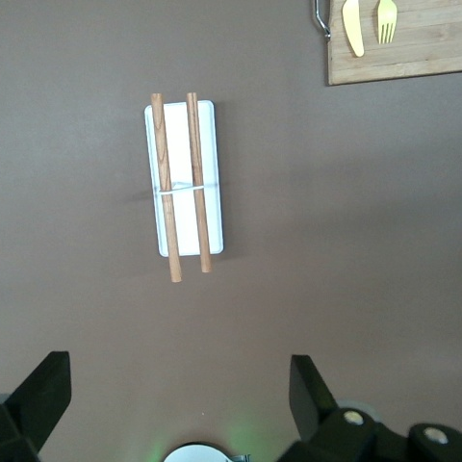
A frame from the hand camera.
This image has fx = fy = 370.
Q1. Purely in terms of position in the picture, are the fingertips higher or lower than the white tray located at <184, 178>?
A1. The fingertips are lower in the picture.

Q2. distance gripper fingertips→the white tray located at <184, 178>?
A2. About 416 millimetres straight-line.

